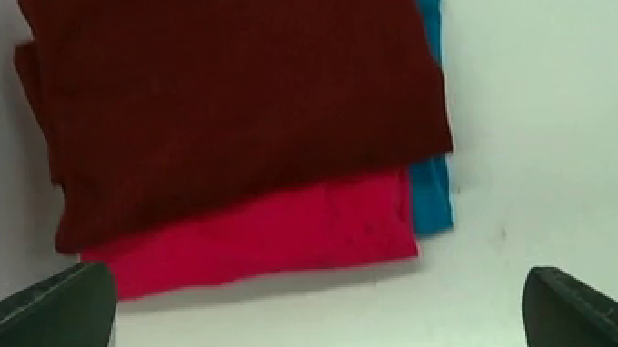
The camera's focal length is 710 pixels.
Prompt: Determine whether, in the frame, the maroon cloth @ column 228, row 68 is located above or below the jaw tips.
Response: Above.

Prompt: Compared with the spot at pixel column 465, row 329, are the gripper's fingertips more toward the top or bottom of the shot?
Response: Top.

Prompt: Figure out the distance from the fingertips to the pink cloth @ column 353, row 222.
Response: ~0.300 m.

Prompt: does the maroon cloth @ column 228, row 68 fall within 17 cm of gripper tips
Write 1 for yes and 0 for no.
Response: 0

